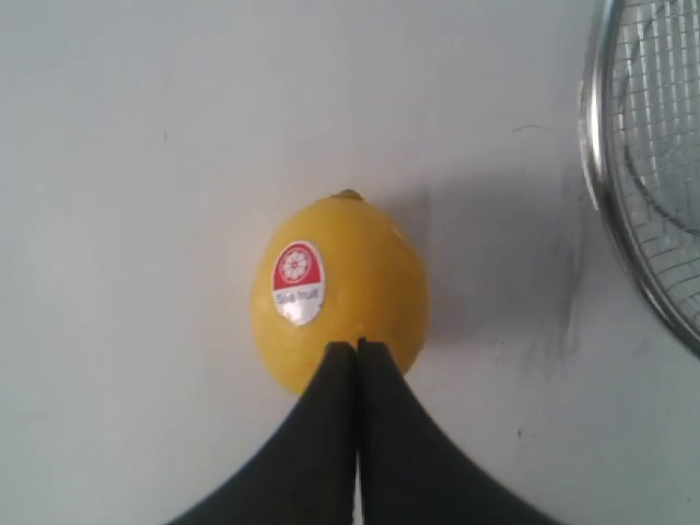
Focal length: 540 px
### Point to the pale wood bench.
The camera can't see the pale wood bench from here.

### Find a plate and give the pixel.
I can't spot any plate.

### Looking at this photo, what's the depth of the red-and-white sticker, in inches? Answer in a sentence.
The red-and-white sticker lies at roughly 5.9 inches from the camera.

